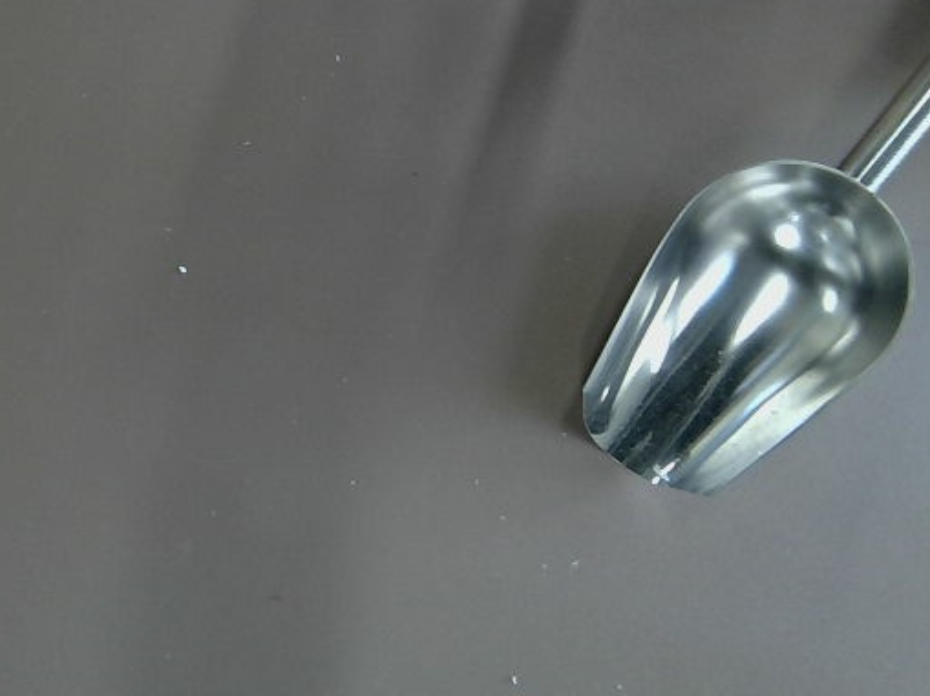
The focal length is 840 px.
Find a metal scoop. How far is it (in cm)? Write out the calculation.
Location: (771, 293)
Edges: (742, 172), (886, 345)
Apparent span = √((886 − 742)² + (345 − 172)²) = 225 px
Physical span ≈ 8.9 cm
Distance = focal length × physical span ÷ apparent span = 840 × 8.9 ÷ 225 = 33.2 cm
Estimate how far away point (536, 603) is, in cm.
36.2
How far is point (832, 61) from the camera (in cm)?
39.0
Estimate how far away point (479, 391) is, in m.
0.372
